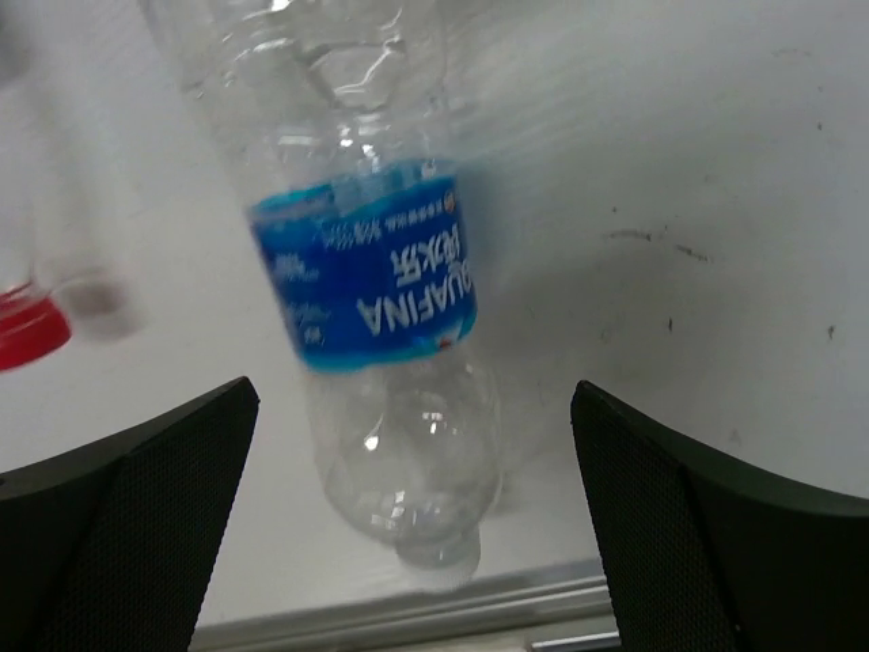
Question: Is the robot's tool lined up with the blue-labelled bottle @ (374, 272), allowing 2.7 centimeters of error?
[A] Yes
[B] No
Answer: [B]

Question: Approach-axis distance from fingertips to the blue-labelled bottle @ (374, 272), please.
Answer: 0.4 inches

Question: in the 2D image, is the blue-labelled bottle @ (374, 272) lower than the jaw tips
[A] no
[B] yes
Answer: [A]

